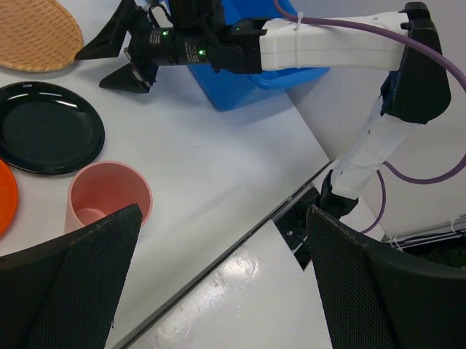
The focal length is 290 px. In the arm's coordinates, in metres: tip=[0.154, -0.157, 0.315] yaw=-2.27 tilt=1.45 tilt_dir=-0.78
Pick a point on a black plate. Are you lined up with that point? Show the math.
Black plate: at (52, 134)
Where the gripper would land if it went straight down: (90, 287)
Error right in the picture: about -0.103 m
Error up in the picture: about 0.197 m
Picture right, in the arm's axes = (cos(yaw), sin(yaw)) = (cos(-2.27), sin(-2.27)) = (-0.644, -0.765)
Picture up, in the arm's axes = (-sin(yaw), cos(yaw)) = (0.765, -0.644)
Move = error right * picture right + error up * picture up = -0.103 * (-0.644, -0.765) + 0.197 * (0.765, -0.644) = (0.217, -0.048) m
New position = tip + move = (0.154, -0.157) + (0.217, -0.048) = (0.371, -0.205) m
Length of the move = sqrt(0.217^2 + (-0.048)^2) = 0.222 m
Lined up (within 0.02 m)? 0.222 >= 0.02, so no
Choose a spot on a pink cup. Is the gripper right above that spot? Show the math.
Pink cup: at (104, 187)
Where the gripper would land if it went straight down: (90, 287)
Error right in the picture: about -0.025 m, ignoring height (the point only appears right of the landing spot because of the viewpoint)
Error up in the picture: about 0.106 m
Picture right, in the arm's axes = (cos(yaw), sin(yaw)) = (cos(-2.27), sin(-2.27)) = (-0.644, -0.765)
Picture up, in the arm's axes = (-sin(yaw), cos(yaw)) = (0.765, -0.644)
Move = error right * picture right + error up * picture up = -0.025 * (-0.644, -0.765) + 0.106 * (0.765, -0.644) = (0.097, -0.049) m
New position = tip + move = (0.154, -0.157) + (0.097, -0.049) = (0.251, -0.206) m
Length of the move = sqrt(0.097^2 + (-0.049)^2) = 0.109 m
Lined up (within 0.02 m)? 0.109 >= 0.02, so no
